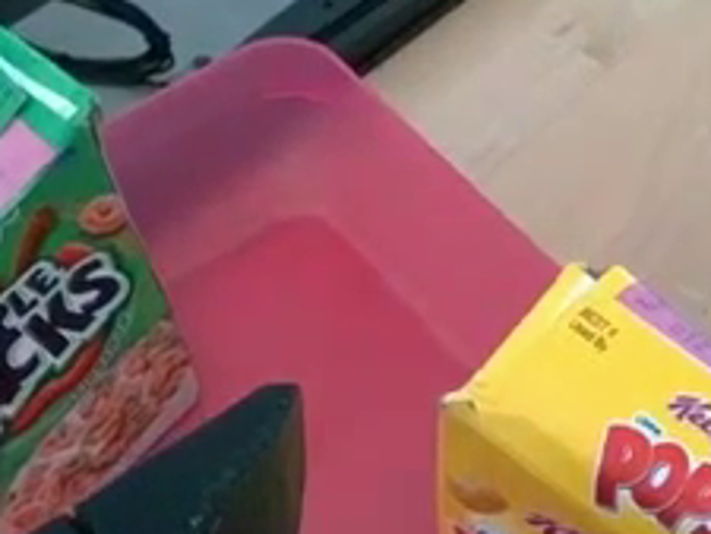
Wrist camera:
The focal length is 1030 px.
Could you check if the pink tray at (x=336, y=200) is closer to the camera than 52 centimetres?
yes
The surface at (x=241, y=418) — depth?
9.7 centimetres
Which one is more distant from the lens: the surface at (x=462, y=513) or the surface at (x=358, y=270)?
the surface at (x=358, y=270)
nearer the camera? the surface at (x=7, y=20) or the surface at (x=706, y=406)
the surface at (x=706, y=406)
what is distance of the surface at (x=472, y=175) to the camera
34.4 centimetres
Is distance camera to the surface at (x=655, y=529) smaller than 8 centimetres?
no
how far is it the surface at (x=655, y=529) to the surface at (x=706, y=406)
2.0 centimetres
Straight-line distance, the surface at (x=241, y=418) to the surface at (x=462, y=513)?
9.8 centimetres
